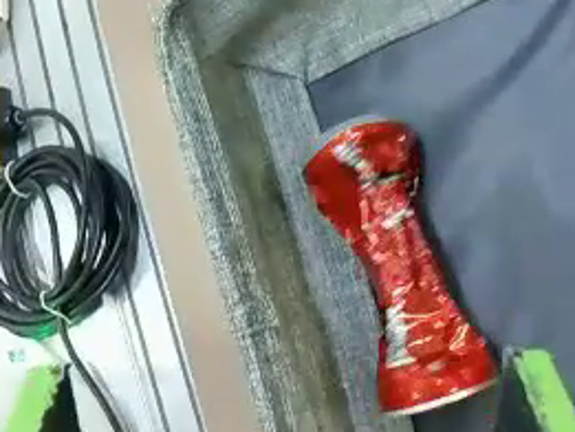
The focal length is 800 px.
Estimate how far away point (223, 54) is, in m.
0.370
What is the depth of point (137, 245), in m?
0.594
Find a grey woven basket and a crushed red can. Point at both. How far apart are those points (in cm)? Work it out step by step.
Grey woven basket: pixel (232, 157), depth ≈ 34.9 cm
Crushed red can: pixel (399, 294), depth ≈ 32.0 cm
Gap across the image ≈ 8.9 cm
Depth gap = 34.9 − 32.0 = 2.9 cm
Distance = √(gap across the image² + depth gap²) = √(8.9² + 2.9²) = 9.4 cm
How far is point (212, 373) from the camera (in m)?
0.407
